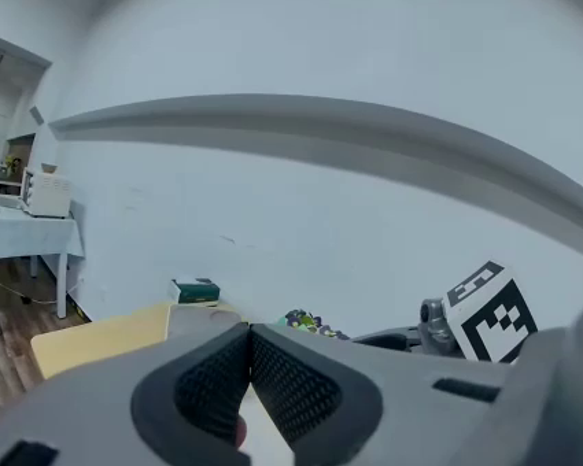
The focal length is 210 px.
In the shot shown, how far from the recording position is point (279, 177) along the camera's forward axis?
71.2cm

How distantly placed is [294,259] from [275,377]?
2.047 feet

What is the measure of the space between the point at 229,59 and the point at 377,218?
736 mm

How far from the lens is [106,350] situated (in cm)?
29.7

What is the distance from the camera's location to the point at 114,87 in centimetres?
71.7

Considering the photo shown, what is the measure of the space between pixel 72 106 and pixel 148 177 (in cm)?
116.0

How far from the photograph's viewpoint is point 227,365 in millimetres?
76

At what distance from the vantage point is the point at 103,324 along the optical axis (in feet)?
1.17

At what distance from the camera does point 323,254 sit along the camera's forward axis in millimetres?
686

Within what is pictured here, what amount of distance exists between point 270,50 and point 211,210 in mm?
616

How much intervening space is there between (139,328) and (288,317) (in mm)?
397

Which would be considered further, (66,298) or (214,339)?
(66,298)

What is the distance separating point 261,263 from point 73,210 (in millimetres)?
1529

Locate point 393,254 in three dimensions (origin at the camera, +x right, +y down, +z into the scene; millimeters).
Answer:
(319, 67, 644)

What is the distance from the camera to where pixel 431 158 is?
24.24 inches

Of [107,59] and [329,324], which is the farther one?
[107,59]

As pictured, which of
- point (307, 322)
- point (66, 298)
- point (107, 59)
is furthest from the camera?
point (66, 298)

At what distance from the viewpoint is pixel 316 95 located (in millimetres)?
525

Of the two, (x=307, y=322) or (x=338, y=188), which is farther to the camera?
(x=338, y=188)

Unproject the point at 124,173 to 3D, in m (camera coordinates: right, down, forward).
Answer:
(-0.906, -0.333, 0.874)

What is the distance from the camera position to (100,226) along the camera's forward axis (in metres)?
0.92

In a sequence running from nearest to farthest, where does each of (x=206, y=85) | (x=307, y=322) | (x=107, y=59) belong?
(x=307, y=322) < (x=206, y=85) < (x=107, y=59)

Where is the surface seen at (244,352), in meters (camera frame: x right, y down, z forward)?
(-0.021, 0.059, 0.092)
